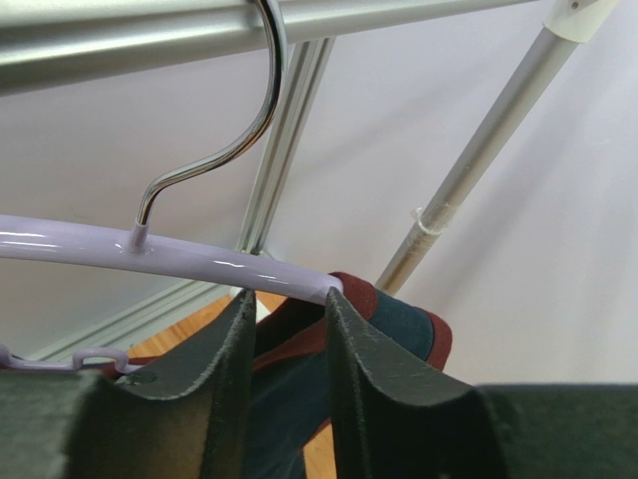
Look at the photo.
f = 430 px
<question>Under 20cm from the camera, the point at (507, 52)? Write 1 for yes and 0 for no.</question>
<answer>0</answer>
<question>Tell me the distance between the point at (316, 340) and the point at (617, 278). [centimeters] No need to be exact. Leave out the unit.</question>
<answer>35</answer>
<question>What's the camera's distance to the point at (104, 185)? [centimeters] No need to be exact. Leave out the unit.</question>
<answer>45</answer>
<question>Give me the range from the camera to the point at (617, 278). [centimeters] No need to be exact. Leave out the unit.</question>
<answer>40</answer>
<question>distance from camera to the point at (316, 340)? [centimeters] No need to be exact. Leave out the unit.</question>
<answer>16</answer>
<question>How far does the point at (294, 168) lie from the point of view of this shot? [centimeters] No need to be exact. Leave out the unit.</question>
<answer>63</answer>
